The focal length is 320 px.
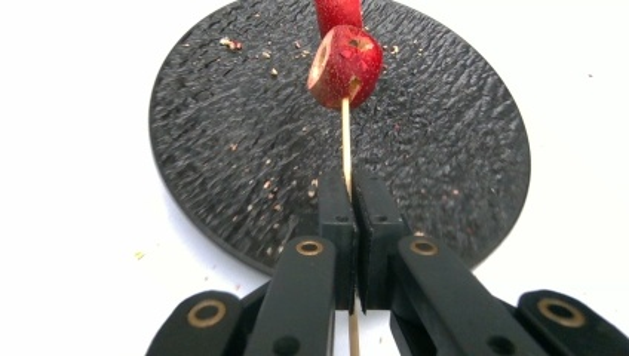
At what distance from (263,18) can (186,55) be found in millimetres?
61

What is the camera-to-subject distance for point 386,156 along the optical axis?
0.180m

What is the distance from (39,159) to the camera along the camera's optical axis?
16.2 cm

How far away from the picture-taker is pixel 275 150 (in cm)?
16.9

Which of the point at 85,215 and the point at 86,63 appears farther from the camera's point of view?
the point at 86,63

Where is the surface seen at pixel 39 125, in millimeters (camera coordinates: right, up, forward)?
(-148, 28, 171)

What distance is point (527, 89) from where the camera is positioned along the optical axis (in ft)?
0.788

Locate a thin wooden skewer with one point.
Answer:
(344, 140)

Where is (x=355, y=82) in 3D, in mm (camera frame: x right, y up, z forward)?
(12, 29, 96)

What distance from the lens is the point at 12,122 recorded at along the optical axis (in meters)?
0.170

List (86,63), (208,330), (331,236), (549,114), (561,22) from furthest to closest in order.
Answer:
(561,22)
(549,114)
(86,63)
(331,236)
(208,330)

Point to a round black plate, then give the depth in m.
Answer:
(223, 134), 0.166 m

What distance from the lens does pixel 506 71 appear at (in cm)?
24.8

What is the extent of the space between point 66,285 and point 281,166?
10.7 cm

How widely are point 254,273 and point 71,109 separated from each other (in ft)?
0.456

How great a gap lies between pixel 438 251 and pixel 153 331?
12.4cm

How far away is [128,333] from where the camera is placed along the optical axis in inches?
5.16

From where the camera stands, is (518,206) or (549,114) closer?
(518,206)

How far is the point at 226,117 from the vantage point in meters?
0.172
